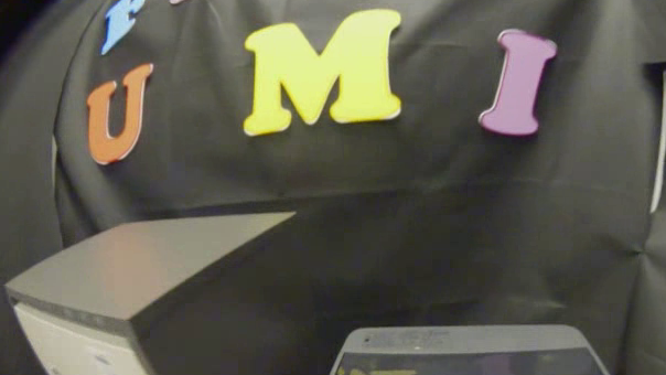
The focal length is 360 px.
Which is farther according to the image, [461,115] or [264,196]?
[264,196]

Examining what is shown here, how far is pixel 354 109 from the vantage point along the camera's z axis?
76.3 cm

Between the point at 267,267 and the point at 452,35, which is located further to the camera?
the point at 452,35

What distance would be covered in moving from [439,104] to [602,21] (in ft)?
1.624

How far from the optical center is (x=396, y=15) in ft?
2.338

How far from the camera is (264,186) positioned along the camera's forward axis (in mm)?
851

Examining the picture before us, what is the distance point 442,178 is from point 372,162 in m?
0.166

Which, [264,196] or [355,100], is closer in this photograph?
[355,100]

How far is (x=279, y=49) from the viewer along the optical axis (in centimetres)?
76.9

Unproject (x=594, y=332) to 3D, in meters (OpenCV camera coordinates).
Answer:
(0.633, 0.404, 0.630)

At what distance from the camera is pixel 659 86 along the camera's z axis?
1.718 ft

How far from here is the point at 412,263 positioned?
0.830m

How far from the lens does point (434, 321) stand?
2.806 feet

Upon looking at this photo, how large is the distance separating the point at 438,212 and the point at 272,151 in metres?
0.424

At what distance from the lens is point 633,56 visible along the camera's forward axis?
558 mm

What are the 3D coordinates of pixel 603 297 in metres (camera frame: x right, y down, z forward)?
(0.633, 0.286, 0.623)

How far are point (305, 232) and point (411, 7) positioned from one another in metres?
0.647
